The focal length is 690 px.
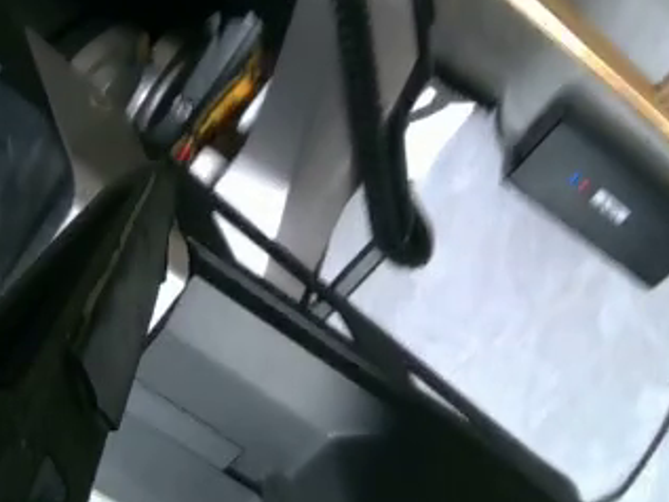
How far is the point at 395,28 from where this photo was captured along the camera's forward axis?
16.50 inches

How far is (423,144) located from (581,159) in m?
0.157

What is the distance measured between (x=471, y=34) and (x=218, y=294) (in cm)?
45.9

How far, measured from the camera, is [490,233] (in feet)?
2.374

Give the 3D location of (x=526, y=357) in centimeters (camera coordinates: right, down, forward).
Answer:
(22.4, 12.3, 79.0)

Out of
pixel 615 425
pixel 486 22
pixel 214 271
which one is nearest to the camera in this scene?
pixel 214 271

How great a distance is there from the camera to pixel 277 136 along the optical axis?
45.3 centimetres

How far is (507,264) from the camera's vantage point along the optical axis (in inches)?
29.05

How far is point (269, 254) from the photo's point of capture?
294 millimetres

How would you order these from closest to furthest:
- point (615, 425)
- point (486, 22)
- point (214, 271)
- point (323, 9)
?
point (214, 271), point (323, 9), point (486, 22), point (615, 425)

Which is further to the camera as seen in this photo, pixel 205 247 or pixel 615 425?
pixel 615 425

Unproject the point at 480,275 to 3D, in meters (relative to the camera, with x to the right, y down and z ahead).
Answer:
(0.161, 0.026, 0.749)

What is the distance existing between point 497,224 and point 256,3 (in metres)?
0.380

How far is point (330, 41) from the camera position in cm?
41.8

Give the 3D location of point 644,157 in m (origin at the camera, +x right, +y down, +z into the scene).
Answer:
(0.295, -0.089, 0.624)

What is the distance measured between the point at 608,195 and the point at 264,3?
1.285 ft

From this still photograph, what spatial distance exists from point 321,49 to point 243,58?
0.075 metres

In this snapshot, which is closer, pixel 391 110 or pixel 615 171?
pixel 391 110

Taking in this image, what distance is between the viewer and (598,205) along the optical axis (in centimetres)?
65.9

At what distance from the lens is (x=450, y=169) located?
69.9 centimetres

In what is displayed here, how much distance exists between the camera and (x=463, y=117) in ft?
2.193

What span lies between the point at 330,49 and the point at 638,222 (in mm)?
397

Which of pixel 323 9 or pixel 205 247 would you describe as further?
pixel 323 9
